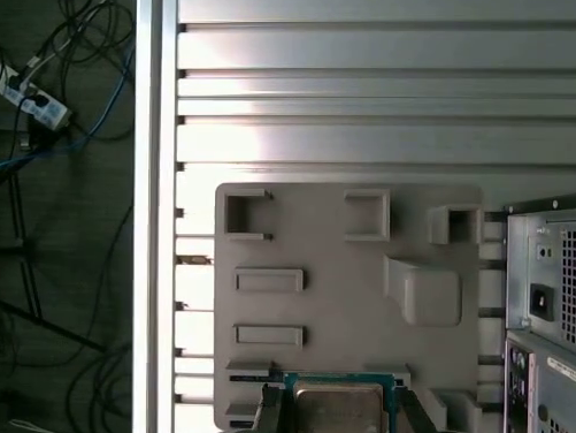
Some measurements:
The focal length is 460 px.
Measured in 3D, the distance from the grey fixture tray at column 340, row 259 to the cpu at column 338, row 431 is 9.0 inches.
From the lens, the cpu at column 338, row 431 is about 5.9 inches away.
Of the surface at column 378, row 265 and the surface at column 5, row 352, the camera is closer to the surface at column 378, row 265.
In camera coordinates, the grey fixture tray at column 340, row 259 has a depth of 14.7 inches.
